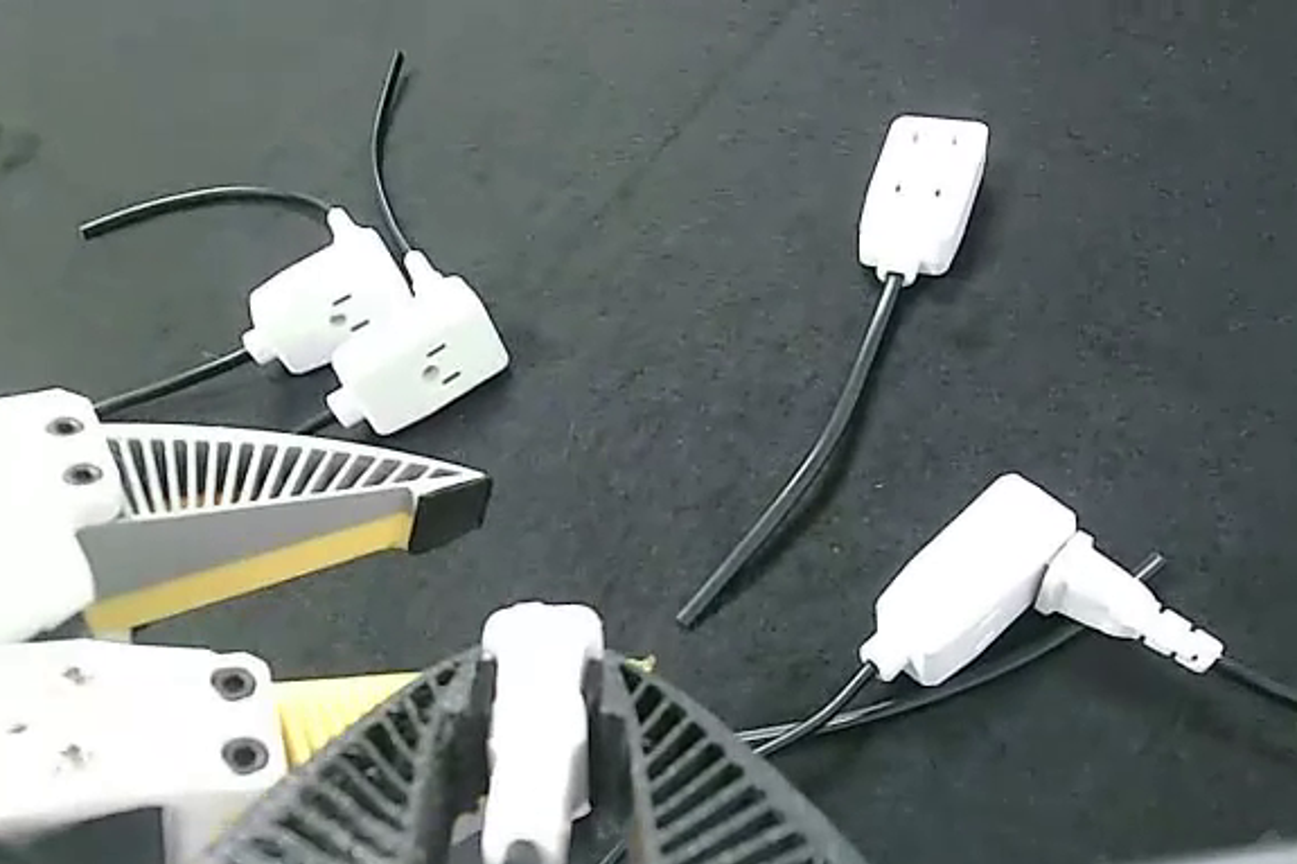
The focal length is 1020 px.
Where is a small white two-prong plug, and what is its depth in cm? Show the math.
Position in the image: (533, 756)
Endpoints: (488, 748), (587, 748)
Apparent span = 587 - 488 = 99 px
Real span ≈ 1.1 cm
Distance = focal length · real span / apparent span = 1020 · 1.1 / 99 = 11.3 cm
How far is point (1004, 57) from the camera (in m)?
0.326
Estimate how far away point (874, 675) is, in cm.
24.8
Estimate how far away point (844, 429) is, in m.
0.280
